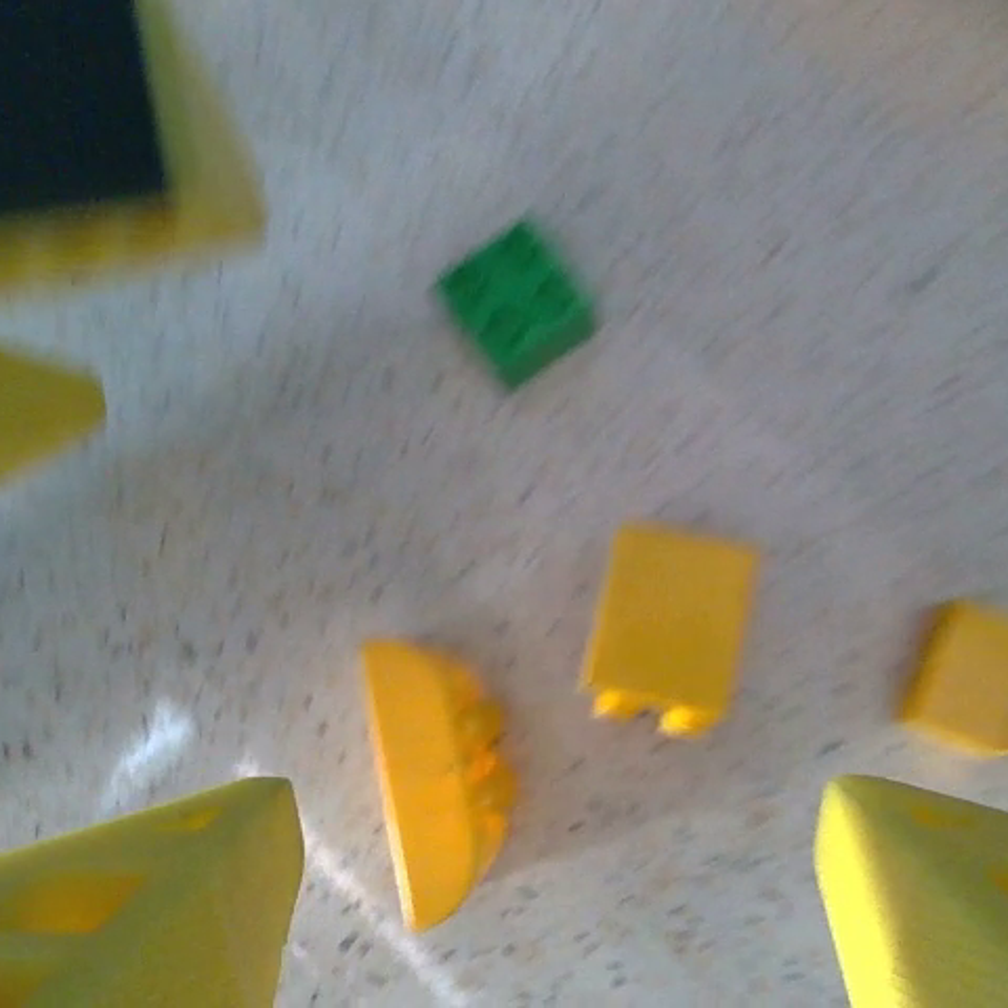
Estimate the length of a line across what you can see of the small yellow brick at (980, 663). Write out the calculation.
True size ≈ 3.3 cm
Edge pixels: (951, 748), (1000, 609)
Apparent size = sqrt((1000 - 951)^2 + (748 - 609)^2) = 147 px
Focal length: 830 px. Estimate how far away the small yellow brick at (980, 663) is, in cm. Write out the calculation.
Distance from the camera = focal length * true size / apparent size = 830 * 3.3 / 147 = 18.6 cm
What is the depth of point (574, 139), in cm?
23.9
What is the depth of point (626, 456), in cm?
21.9
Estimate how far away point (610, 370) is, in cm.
22.4
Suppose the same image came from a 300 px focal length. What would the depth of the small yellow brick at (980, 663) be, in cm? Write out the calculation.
Distance from the camera = focal length * true size / apparent size = 300 * 3.3 / 147 = 6.7 cm
